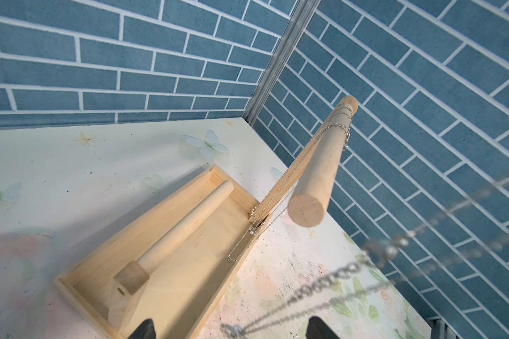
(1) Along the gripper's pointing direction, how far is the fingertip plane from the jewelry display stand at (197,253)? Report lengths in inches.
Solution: 7.9
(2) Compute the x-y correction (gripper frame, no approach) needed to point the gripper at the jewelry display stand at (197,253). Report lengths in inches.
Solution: 2.1 left and 5.3 down
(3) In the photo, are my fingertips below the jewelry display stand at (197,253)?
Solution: yes
